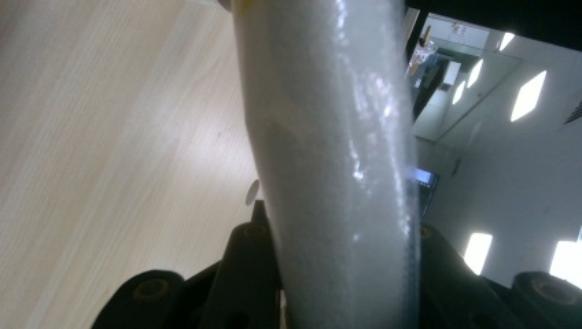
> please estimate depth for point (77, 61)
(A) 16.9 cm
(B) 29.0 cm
A
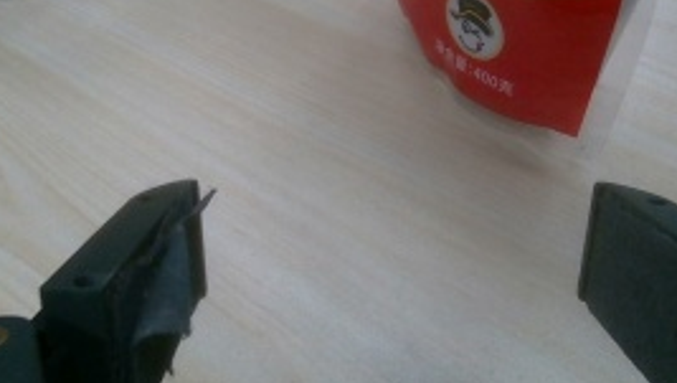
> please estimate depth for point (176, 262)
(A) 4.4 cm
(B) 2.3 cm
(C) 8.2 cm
C
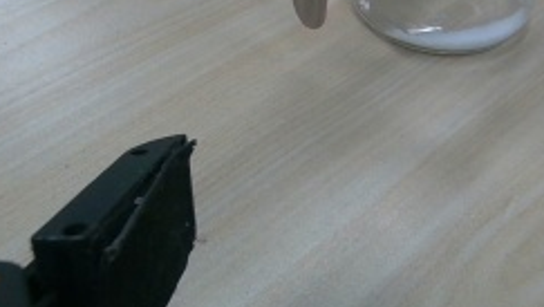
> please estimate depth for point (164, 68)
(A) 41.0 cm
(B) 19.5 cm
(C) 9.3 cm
B
